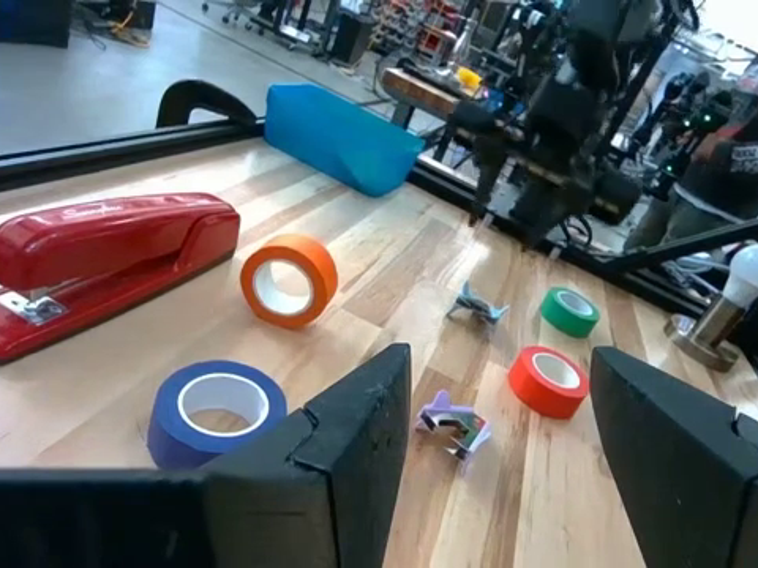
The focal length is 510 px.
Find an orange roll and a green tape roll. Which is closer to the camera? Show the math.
Orange roll: pixel (289, 310), depth ≈ 36.2 cm
Green tape roll: pixel (570, 313), depth ≈ 54.3 cm
Comparison: 36.2 < 54.3
Answer: orange roll
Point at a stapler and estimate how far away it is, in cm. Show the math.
Location: (82, 259)
Opposite edges: (63, 206), (110, 316)
Size in pixels = √((110 - 63)² + (316 - 206)²) = 120 px
Real size ≈ 6.8 cm
Depth = focal length × real size / size in pixels = 510 × 6.8 / 120 = 28.9 cm
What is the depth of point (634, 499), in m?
0.086
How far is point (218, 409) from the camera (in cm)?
27.8
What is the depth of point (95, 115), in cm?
251.6
